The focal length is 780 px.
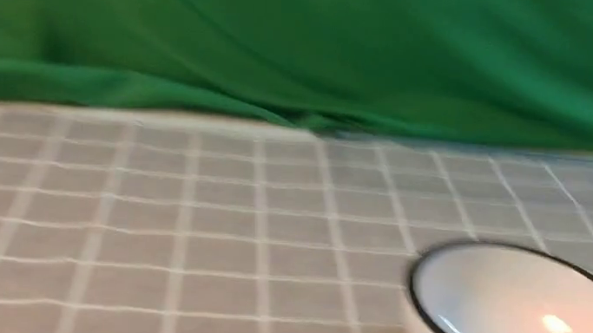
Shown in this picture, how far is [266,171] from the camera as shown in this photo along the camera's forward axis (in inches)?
22.59

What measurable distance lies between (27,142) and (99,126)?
58mm

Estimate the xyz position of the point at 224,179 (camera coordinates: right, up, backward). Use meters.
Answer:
(-0.050, -0.009, -0.555)

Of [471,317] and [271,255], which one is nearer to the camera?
[471,317]

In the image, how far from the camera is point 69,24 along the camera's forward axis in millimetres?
633

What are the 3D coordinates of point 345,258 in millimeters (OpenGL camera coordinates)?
(30, -57, -479)

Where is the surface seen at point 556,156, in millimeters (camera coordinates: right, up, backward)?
(224, 9, -663)

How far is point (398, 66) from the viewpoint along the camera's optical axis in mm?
647

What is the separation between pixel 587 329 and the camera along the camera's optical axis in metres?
0.376

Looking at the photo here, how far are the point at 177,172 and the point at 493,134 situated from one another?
10.90 inches

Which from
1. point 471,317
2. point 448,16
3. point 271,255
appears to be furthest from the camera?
point 448,16

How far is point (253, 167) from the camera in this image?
1.895 ft

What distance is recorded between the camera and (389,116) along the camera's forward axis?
66.1cm

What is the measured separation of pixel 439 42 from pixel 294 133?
0.141m

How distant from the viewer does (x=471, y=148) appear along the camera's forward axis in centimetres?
65.6

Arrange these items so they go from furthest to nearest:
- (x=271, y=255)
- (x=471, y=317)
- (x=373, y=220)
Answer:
(x=373, y=220) > (x=271, y=255) > (x=471, y=317)

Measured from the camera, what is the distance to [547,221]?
55.4cm

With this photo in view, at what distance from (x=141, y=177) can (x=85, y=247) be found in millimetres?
93

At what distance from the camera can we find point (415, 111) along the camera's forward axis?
66.2 centimetres

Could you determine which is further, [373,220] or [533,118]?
[533,118]

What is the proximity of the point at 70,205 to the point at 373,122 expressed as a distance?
10.38 inches

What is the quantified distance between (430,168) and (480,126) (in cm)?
8.7
